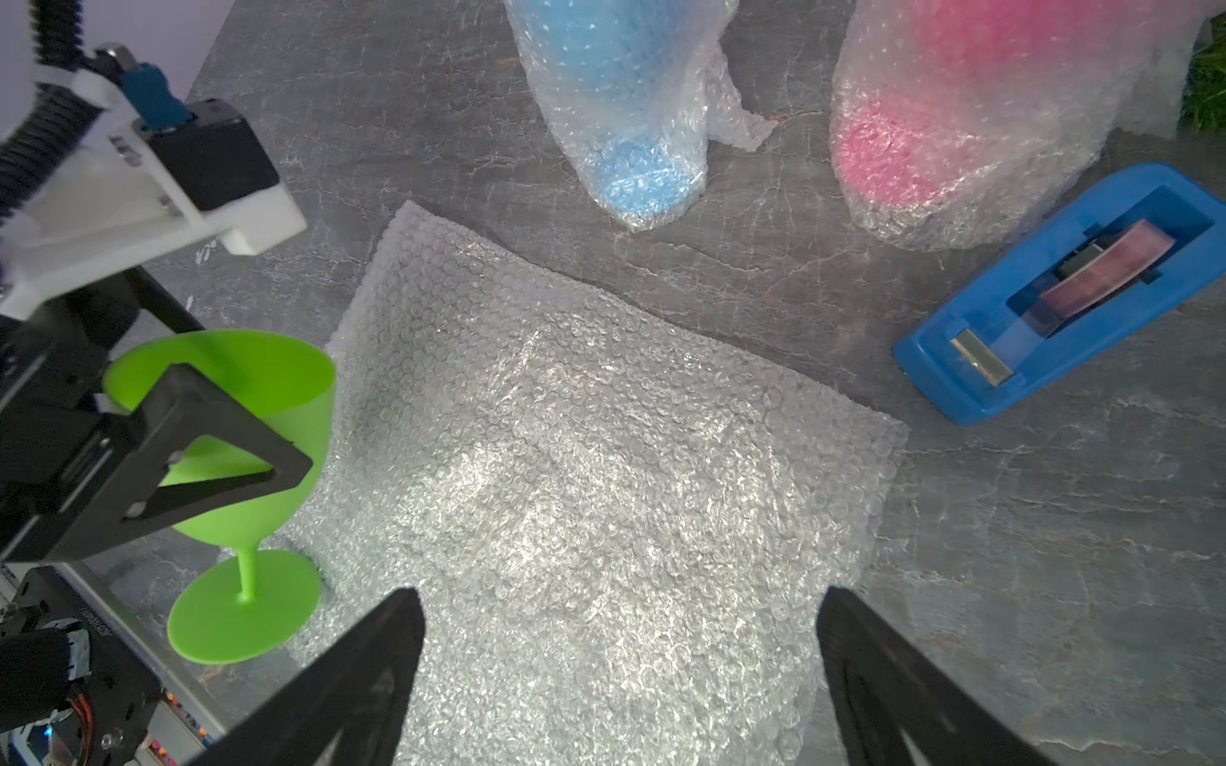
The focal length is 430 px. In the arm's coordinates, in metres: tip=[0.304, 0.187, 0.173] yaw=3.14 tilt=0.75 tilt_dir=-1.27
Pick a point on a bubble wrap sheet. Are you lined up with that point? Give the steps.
Bubble wrap sheet: pixel (619, 493)
Where the gripper would land if lowered vertically: (692, 540)
Offset right in the picture ≈ -0.043 m
Offset up in the picture ≈ 0.024 m
Picture right, in the arm's axes = (cos(yaw), sin(yaw)) = (cos(3.14), sin(3.14)) = (-1.000, 0.002)
Picture up, in the arm's axes = (-sin(yaw), cos(yaw)) = (-0.002, -1.000)
Move = offset right · picture right + offset up · picture up = -0.043 · (-1.000, 0.002) + 0.024 · (-0.002, -1.000) = (0.043, -0.024) m
Target = tip + move = (0.304, 0.187) + (0.043, -0.024) = (0.347, 0.163) m
Distance to move = √(0.043² + (-0.024)²) = 0.049 m
Lined up (within 0.02 m)? 0.049 ≥ 0.02, so no
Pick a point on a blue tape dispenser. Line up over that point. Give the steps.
Blue tape dispenser: pixel (1041, 285)
Where the gripper would land if lowered vertically: (692, 540)
Offset right in the picture ≈ 0.165 m
Offset up in the picture ≈ 0.111 m
Picture right, in the arm's axes = (cos(yaw), sin(yaw)) = (cos(3.14), sin(3.14)) = (-1.000, 0.002)
Picture up, in the arm's axes = (-sin(yaw), cos(yaw)) = (-0.002, -1.000)
Move = offset right · picture right + offset up · picture up = 0.165 · (-1.000, 0.002) + 0.111 · (-0.002, -1.000) = (-0.165, -0.111) m
Target = tip + move = (0.304, 0.187) + (-0.165, -0.111) = (0.139, 0.076) m
Distance to move = √((-0.165)² + (-0.111)²) = 0.199 m
Lined up before the move (within 0.02 m)? 0.199 ≥ 0.02, so no
